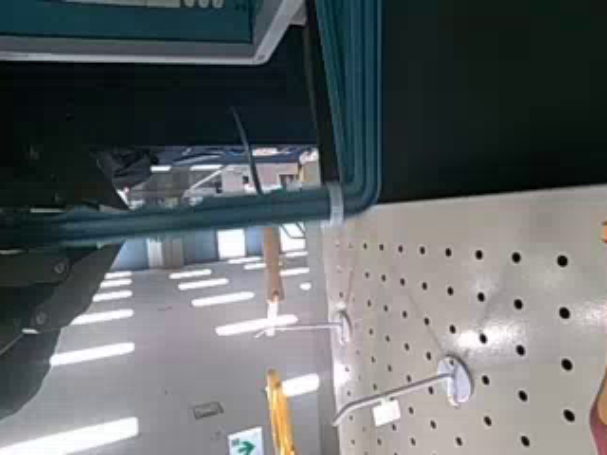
Q: From the camera, how far is the spot at (147, 311) in m?
A: Looks like 3.933 meters.
Q: what depth is the spot at (143, 412) at
(in m)
A: That's 3.117 meters.
Q: depth check: the spot at (376, 107) vs the spot at (458, 243), which is farther
A: My answer is the spot at (458, 243).
Q: If I'm looking through this camera, how far away is the spot at (173, 357) in m?
A: Depth: 3.562 meters.
Q: In this picture, how far from the camera is the spot at (355, 71) in m?
A: 0.145 meters.
Q: How far does the camera sit from the spot at (480, 266) in m?
A: The depth is 0.277 meters.
Q: From the spot at (173, 357), how far is the spot at (143, 412) in m?
A: Roughly 0.539 meters.
